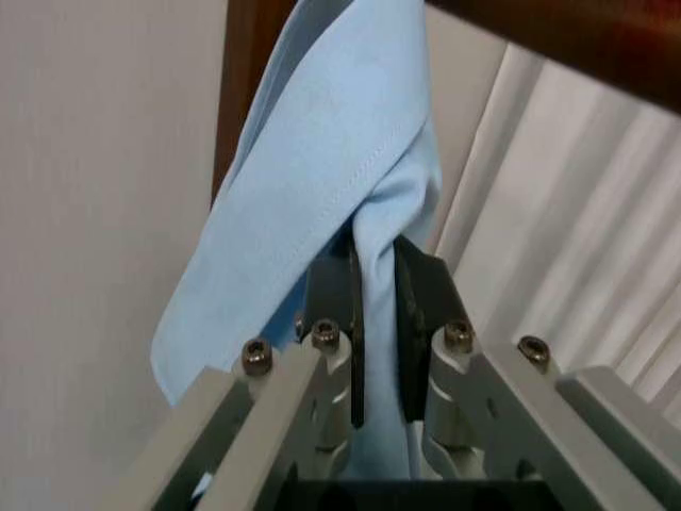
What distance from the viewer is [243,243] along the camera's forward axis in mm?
135

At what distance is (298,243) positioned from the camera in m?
0.124

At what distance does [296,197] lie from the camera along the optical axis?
12.4 cm

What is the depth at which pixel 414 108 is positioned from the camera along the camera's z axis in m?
0.117

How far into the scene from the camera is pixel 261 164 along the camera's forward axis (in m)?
0.130

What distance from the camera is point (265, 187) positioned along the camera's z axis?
13.0 centimetres

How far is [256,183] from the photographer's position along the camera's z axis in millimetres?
131

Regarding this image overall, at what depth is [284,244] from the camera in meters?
0.127
